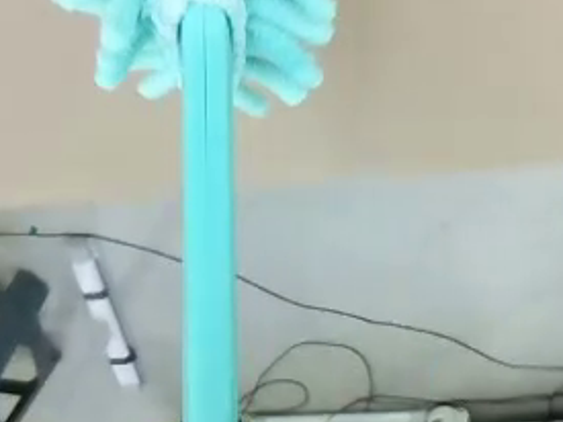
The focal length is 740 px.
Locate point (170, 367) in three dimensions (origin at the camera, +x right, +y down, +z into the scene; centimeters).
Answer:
(-28.7, 41.1, 190.8)

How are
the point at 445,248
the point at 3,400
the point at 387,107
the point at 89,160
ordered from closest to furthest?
the point at 387,107 < the point at 89,160 < the point at 445,248 < the point at 3,400

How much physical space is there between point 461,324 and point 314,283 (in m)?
0.369

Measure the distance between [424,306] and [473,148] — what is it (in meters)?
1.233

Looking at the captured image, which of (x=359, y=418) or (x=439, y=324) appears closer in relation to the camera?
(x=439, y=324)

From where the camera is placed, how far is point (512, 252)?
5.205 feet

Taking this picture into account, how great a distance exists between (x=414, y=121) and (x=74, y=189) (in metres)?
0.254

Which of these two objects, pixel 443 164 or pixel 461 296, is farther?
pixel 461 296

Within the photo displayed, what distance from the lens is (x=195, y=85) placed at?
143mm

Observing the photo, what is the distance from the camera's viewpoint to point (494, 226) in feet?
5.095

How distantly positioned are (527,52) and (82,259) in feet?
4.674

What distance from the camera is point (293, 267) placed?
1.669m

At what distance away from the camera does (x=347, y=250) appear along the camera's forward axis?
5.349 ft

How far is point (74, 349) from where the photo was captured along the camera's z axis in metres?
1.912

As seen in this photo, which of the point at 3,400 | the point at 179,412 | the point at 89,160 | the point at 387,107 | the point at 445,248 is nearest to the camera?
the point at 387,107

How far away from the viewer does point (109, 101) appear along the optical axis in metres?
0.501

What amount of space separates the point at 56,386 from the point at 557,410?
1.392 meters

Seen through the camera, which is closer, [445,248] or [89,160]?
[89,160]

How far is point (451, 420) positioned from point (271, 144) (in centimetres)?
148.8

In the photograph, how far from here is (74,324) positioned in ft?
6.106

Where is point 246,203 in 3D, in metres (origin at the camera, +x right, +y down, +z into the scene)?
(-0.073, -0.016, 1.584)

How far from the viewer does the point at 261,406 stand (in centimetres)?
194.1

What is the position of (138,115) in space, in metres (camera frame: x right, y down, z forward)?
(-0.098, -0.067, 0.507)
